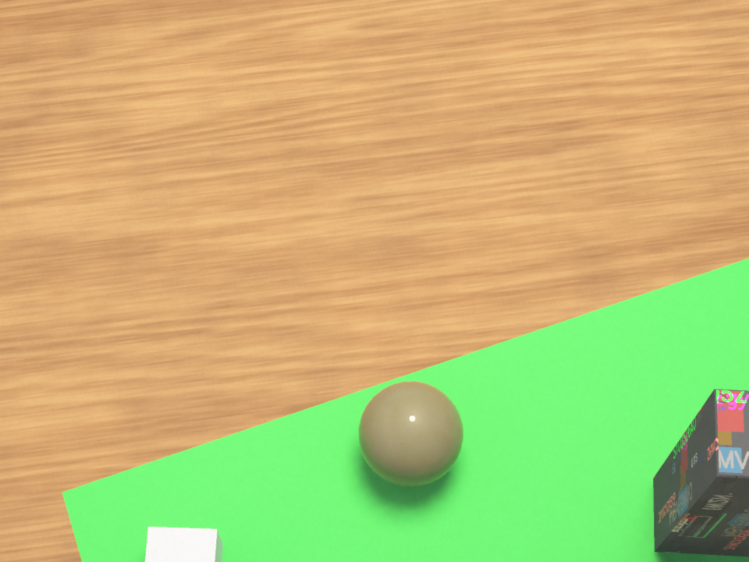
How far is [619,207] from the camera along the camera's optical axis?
909 mm

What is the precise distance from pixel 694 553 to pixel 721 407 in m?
0.166

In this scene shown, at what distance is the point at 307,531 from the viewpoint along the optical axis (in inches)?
32.92

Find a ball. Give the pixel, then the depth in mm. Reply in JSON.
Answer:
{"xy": [410, 433], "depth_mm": 799}

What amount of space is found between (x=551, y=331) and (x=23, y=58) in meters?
0.364

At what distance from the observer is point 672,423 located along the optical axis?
860 millimetres

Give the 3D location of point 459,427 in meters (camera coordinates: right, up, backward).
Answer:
(0.045, -0.078, -0.817)

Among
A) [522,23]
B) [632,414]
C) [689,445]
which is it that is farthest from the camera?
[522,23]

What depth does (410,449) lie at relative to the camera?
0.799 meters

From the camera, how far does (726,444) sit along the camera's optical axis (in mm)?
687

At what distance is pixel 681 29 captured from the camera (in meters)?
0.955

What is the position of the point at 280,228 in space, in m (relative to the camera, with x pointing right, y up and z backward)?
(-0.055, 0.031, -0.903)

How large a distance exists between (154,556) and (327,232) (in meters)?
0.220

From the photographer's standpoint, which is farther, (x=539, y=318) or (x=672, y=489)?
(x=539, y=318)

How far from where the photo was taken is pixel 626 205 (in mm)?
910

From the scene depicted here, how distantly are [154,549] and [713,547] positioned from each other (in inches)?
11.59

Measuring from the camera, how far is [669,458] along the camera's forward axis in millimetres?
802
